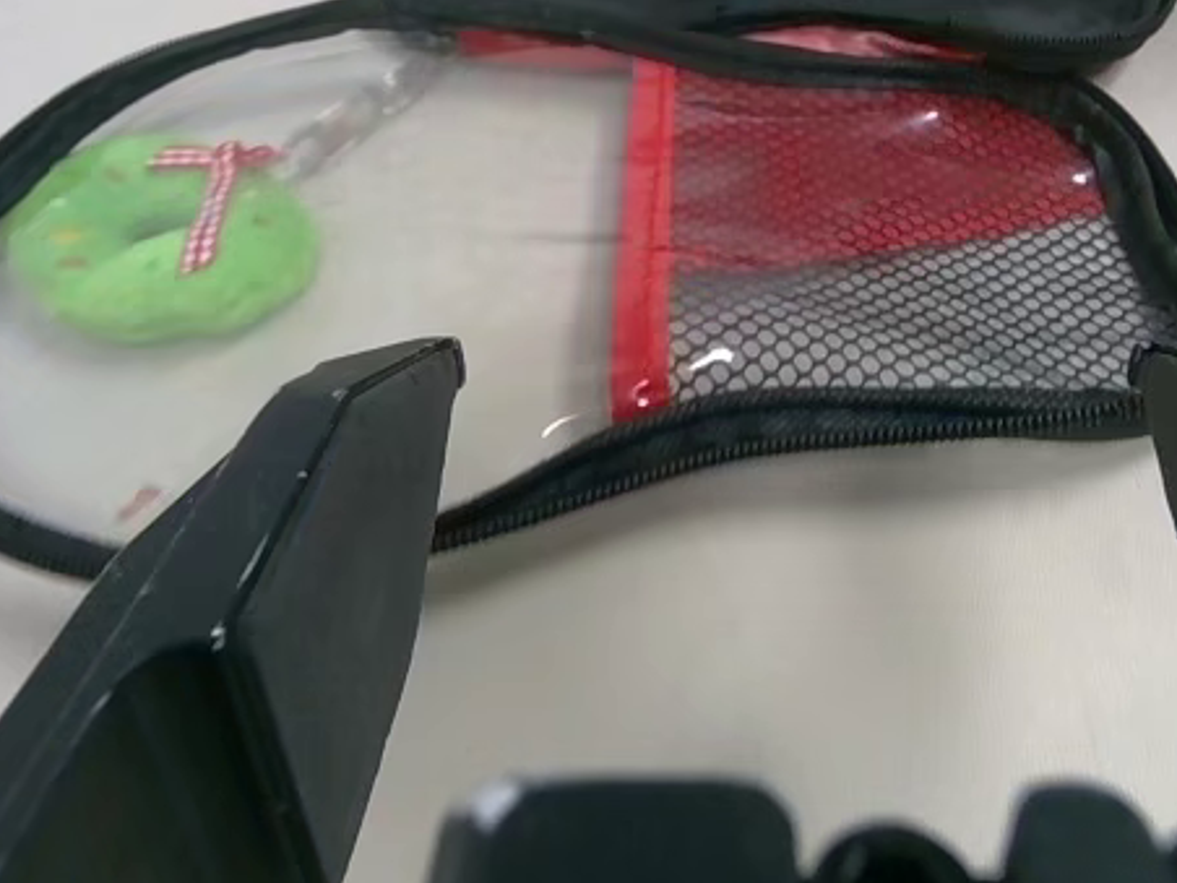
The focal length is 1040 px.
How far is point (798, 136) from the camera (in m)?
0.24
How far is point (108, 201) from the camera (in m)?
0.23
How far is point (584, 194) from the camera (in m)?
0.24
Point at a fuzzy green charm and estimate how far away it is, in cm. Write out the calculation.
Position in the image: (100, 240)
Edges: (3, 239), (318, 239)
Size in the image = 318 - 3 = 315 px
Actual size ~ 7.0 cm
Distance = focal length * actual size / size in the image = 1040 * 7.0 / 315 = 23.1 cm
